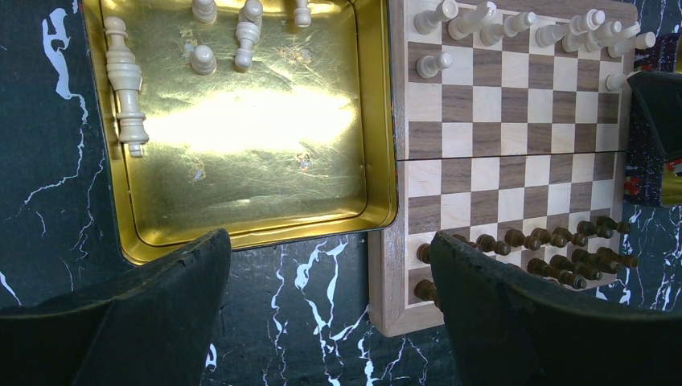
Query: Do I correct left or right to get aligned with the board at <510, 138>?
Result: right
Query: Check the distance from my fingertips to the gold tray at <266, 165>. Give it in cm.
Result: 12.0 cm
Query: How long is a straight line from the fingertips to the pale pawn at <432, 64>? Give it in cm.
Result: 16.9 cm
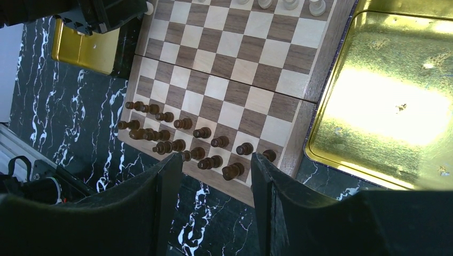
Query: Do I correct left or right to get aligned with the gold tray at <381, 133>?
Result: right
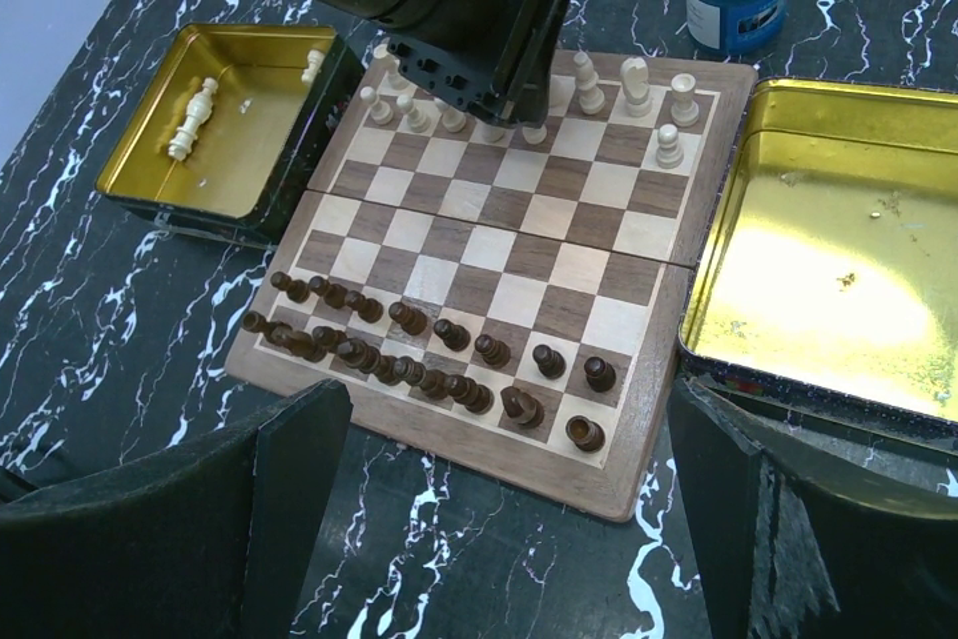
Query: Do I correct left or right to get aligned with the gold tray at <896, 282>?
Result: right
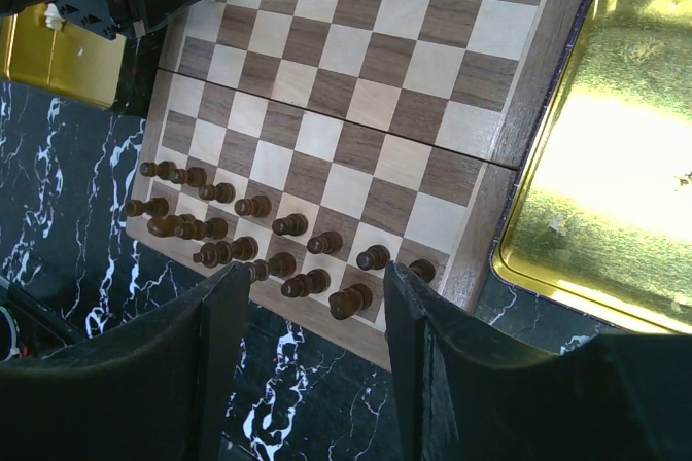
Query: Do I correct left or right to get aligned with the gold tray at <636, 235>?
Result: right
